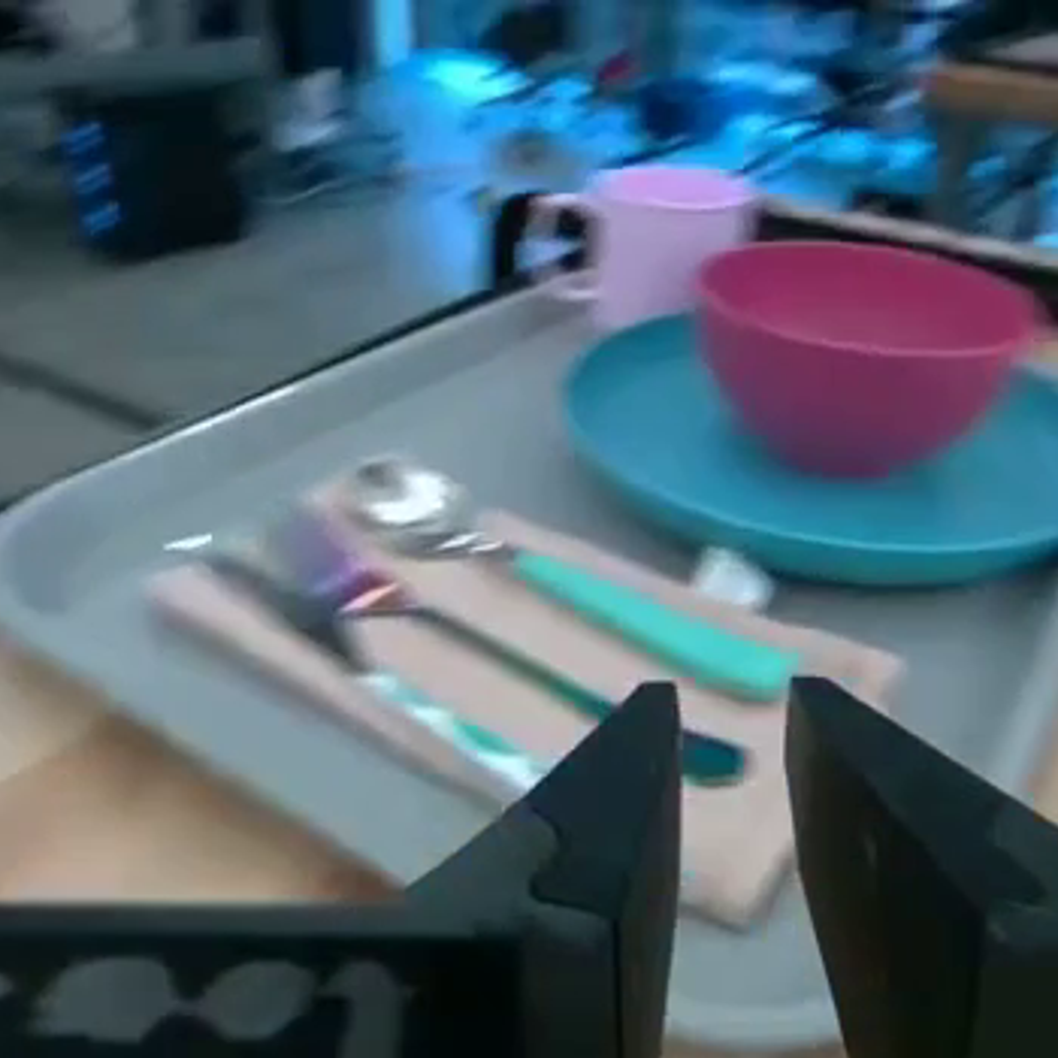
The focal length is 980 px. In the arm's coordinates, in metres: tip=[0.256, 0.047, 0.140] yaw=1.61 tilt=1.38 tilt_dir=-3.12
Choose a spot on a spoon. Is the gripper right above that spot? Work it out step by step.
Spoon: pixel (409, 503)
Spot straight below the gripper: below the image
Error right in the image ≈ -0.099 m
Error up in the image ≈ 0.269 m
Image right, in the arm's axes = (cos(yaw), sin(yaw)) = (cos(1.61), sin(1.61)) = (-0.039, 0.999)
Image up, in the arm's axes = (-sin(yaw), cos(yaw)) = (-0.999, -0.039)
Move = error right × image right + error up × image up = -0.099 × (-0.039, 0.999) + 0.269 × (-0.999, -0.039) = (-0.265, -0.109) m
Target = tip + move = (0.256, 0.047) + (-0.265, -0.109) = (-0.009, -0.062) m
Length of the move = √((-0.265)² + (-0.109)²) = 0.287 m
Lined up (within 0.02 m)? 0.287 ≥ 0.02, so no
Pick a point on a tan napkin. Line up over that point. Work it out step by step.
Tan napkin: pixel (739, 835)
Spot straight below the gripper: below the image
Error right in the image ≈ 0.027 m
Error up in the image ≈ 0.109 m
Image right, in the arm's axes = (cos(yaw), sin(yaw)) = (cos(1.61), sin(1.61)) = (-0.039, 0.999)
Image up, in the arm's axes = (-sin(yaw), cos(yaw)) = (-0.999, -0.039)
Move = error right × image right + error up × image up = 0.027 × (-0.039, 0.999) + 0.109 × (-0.999, -0.039) = (-0.110, 0.023) m
Target = tip + move = (0.256, 0.047) + (-0.110, 0.023) = (0.146, 0.070) m
Length of the move = √((-0.110)² + 0.023²) = 0.112 m
Lined up before the move (within 0.02 m)? 0.112 ≥ 0.02, so no
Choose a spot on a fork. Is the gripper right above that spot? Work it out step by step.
Fork: pixel (340, 584)
Spot straight below the gripper: below the image
Error right in the image ≈ -0.113 m
Error up in the image ≈ 0.219 m
Image right, in the arm's axes = (cos(yaw), sin(yaw)) = (cos(1.61), sin(1.61)) = (-0.039, 0.999)
Image up, in the arm's axes = (-sin(yaw), cos(yaw)) = (-0.999, -0.039)
Move = error right × image right + error up × image up = -0.113 × (-0.039, 0.999) + 0.219 × (-0.999, -0.039) = (-0.214, -0.121) m
Target = tip + move = (0.256, 0.047) + (-0.214, -0.121) = (0.042, -0.074) m
Length of the move = √((-0.214)² + (-0.121)²) = 0.246 m
Lined up (within 0.02 m)? 0.246 ≥ 0.02, so no
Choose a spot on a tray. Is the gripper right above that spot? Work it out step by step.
Tray: pixel (448, 397)
Spot straight below the gripper: below the image
Error right in the image ≈ -0.105 m
Error up in the image ≈ 0.392 m
Image right, in the arm's axes = (cos(yaw), sin(yaw)) = (cos(1.61), sin(1.61)) = (-0.039, 0.999)
Image up, in the arm's axes = (-sin(yaw), cos(yaw)) = (-0.999, -0.039)
Move = error right × image right + error up × image up = -0.105 × (-0.039, 0.999) + 0.392 × (-0.999, -0.039) = (-0.388, -0.120) m
Target = tip + move = (0.256, 0.047) + (-0.388, -0.120) = (-0.132, -0.073) m
Length of the move = √((-0.388)² + (-0.120)²) = 0.406 m
Lined up (within 0.02 m)? 0.406 ≥ 0.02, so no
